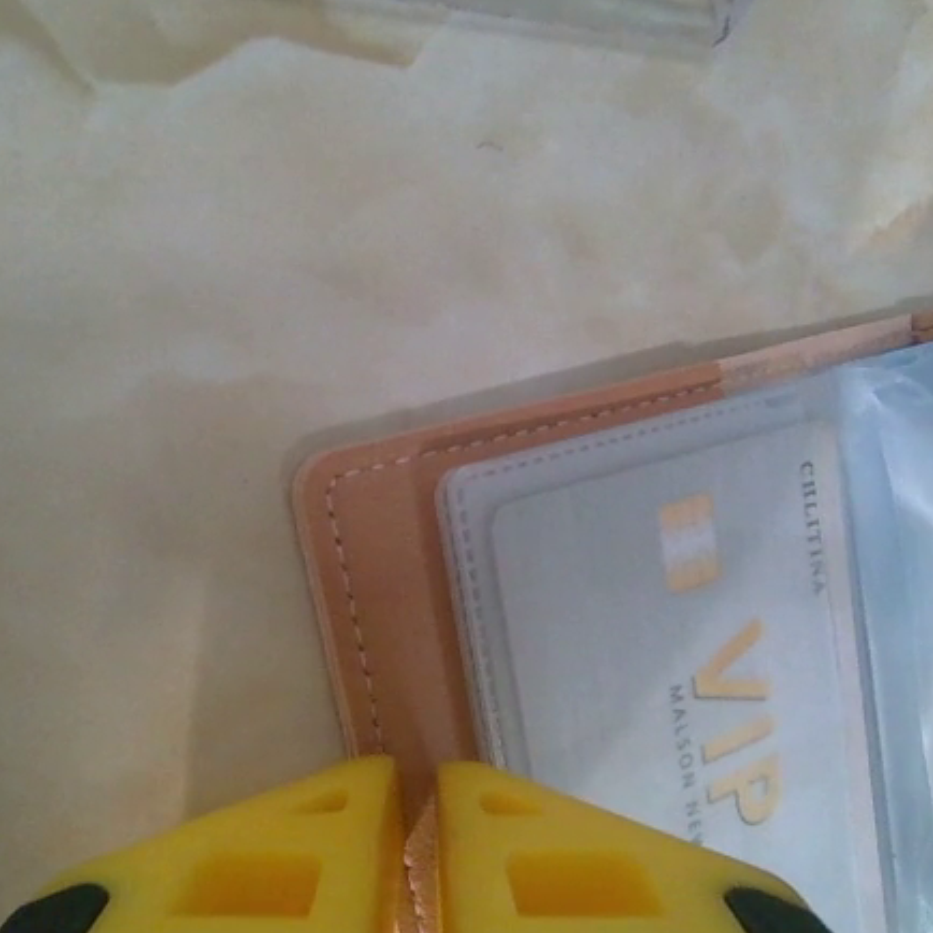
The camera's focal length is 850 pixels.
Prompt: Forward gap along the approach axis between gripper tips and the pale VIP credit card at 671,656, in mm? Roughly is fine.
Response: 15mm

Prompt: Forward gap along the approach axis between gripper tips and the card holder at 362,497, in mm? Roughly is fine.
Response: 13mm

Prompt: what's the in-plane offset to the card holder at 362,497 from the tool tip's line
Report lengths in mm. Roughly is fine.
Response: left by 6mm, up by 31mm

